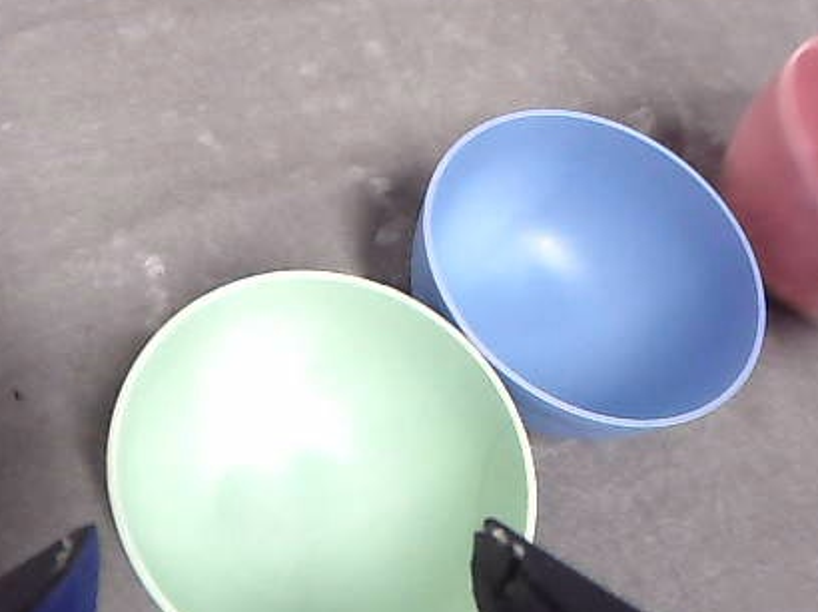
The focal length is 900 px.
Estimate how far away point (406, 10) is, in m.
0.522
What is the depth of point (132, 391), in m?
0.312
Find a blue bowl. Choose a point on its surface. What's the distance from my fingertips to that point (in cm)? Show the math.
Where the fingertips would meet: pixel (288, 552), depth ≈ 13.3 cm
Blue bowl: pixel (581, 254), depth ≈ 44.5 cm
Forward = object depth - fingertip depth = 44.5 - 13.3 = 31.2 cm
Right of the fingertips ≈ 14.4 cm
Down from the fingertips ≈ -8.4 cm
Distance = sqrt(forward^2 + right^2 + down^2) = sqrt(31.2^2 + 14.4^2 + (-8.4)^2) = 35.4 cm
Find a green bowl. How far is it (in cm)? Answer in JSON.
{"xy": [316, 443], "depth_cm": 37.8}
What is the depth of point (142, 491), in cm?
31.9
